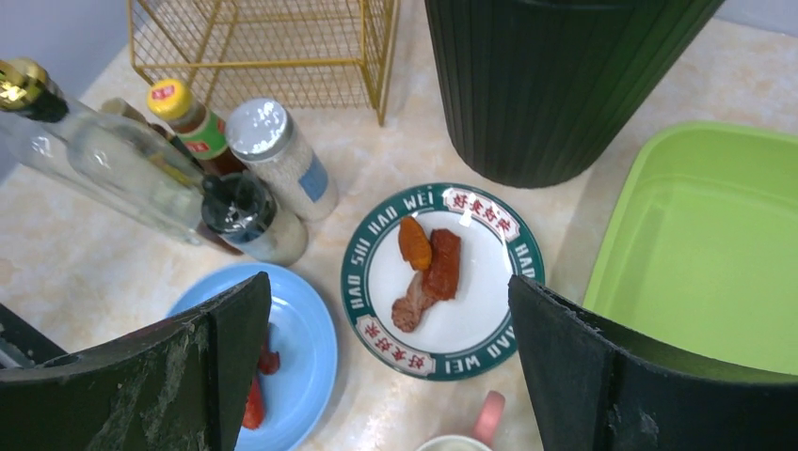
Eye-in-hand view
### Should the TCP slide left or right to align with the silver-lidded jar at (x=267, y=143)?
Left, that's it.

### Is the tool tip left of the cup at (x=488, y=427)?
Yes.

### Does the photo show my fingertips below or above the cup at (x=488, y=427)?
In the photo, the fingertips are above the cup at (x=488, y=427).

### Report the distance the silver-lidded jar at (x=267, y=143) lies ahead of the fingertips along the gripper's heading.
18.9cm or so.

